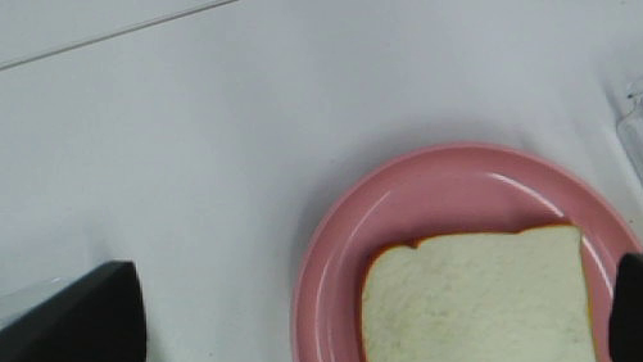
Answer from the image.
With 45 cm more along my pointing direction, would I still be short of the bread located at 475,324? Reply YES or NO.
NO.
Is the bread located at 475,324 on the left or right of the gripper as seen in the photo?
Right.
